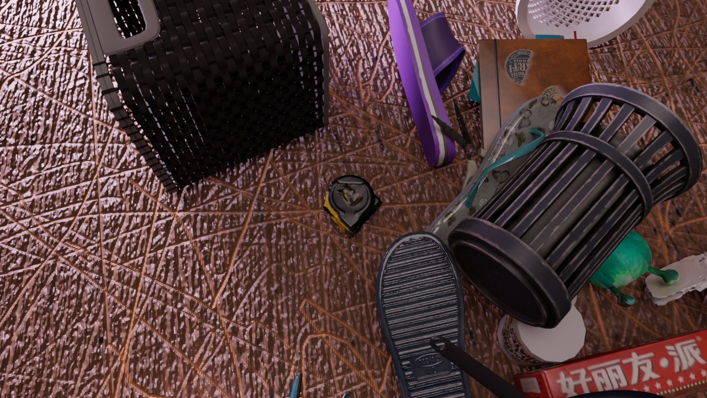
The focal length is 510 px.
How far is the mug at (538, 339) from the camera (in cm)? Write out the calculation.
Endpoints: (498, 343), (585, 330)
Actual span: about 10.6 cm
Span in pixels = sqrt((585 - 498)^2 + (343 - 330)^2) = 88 px
Depth = focal length * actual span / span in pixels = 510 * 10.6 / 88 = 61.4 cm
